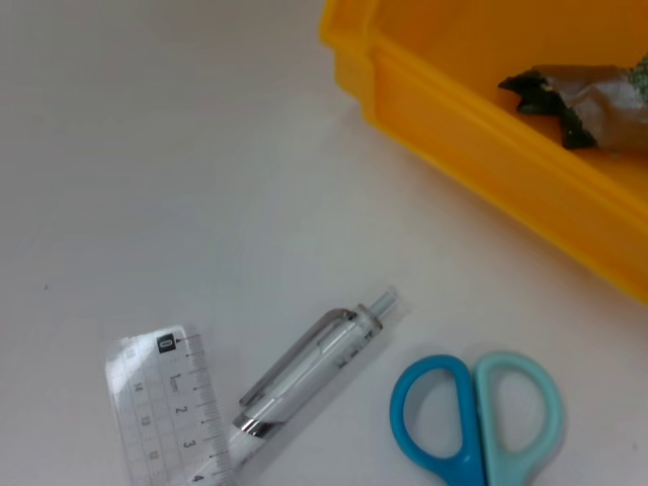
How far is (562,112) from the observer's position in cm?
20.2

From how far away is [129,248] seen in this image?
0.206 meters

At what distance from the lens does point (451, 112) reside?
159 millimetres

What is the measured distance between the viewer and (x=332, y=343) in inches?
7.52

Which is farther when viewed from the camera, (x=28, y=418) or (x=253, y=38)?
(x=253, y=38)

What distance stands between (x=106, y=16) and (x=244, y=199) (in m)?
0.088

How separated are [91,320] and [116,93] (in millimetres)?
81

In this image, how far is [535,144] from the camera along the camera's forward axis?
0.150m

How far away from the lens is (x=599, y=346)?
0.652 feet

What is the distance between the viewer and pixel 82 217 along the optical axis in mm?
209

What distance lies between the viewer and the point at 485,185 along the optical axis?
178 millimetres

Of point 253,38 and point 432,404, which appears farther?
point 253,38

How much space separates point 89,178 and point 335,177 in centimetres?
8.4

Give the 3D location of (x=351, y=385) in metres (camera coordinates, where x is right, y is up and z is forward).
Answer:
(0.007, -0.045, 0.196)

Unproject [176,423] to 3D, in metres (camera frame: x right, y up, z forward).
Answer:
(-0.047, -0.054, 0.187)

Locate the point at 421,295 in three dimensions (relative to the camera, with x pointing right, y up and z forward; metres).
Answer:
(0.030, -0.017, 0.202)

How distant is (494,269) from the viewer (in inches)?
8.06

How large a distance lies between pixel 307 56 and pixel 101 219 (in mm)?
92

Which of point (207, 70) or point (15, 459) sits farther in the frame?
point (207, 70)

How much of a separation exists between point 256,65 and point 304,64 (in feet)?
0.056

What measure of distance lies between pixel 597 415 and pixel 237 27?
18.1 cm
